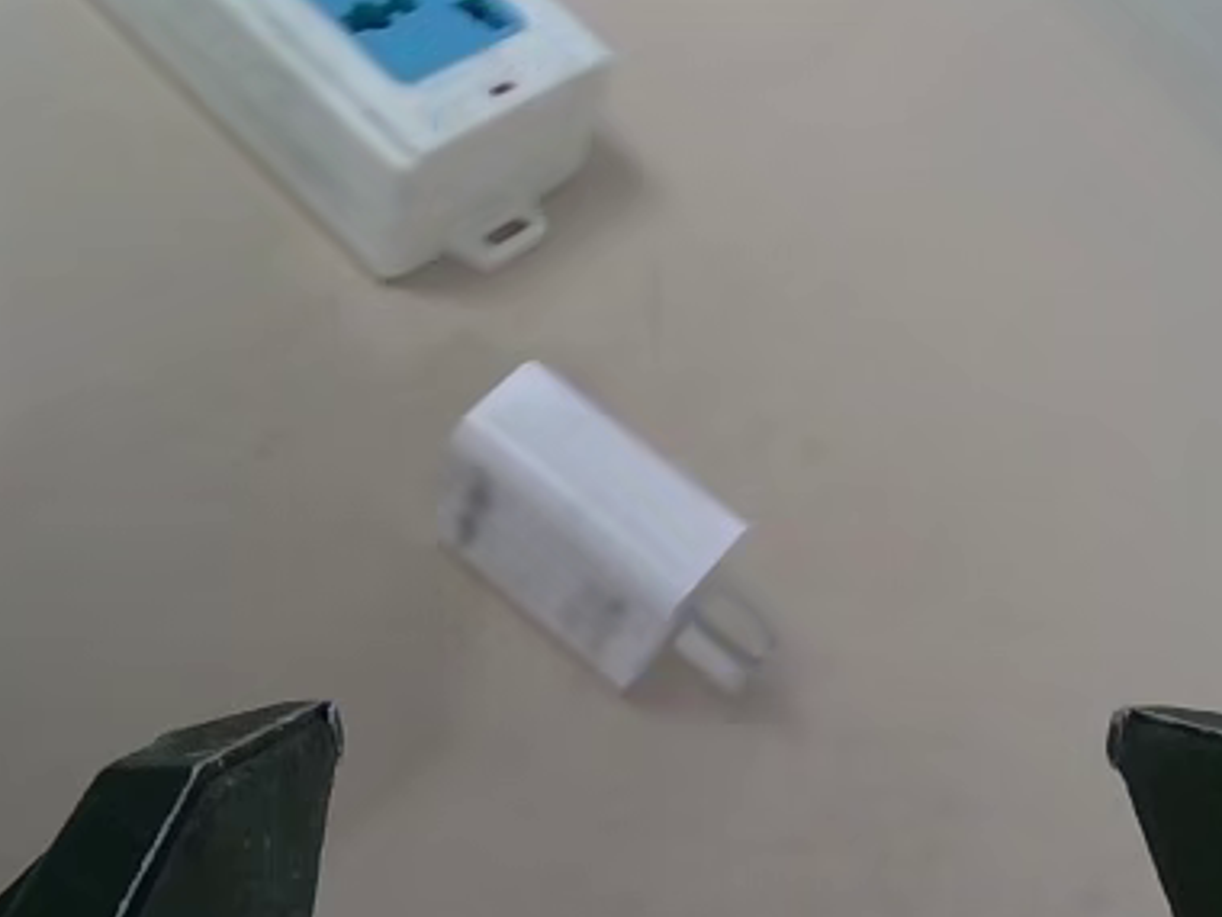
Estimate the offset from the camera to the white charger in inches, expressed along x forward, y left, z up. (8.0, 0.4, 0.7)
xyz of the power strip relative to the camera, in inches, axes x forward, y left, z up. (9.1, 1.6, 3.9)
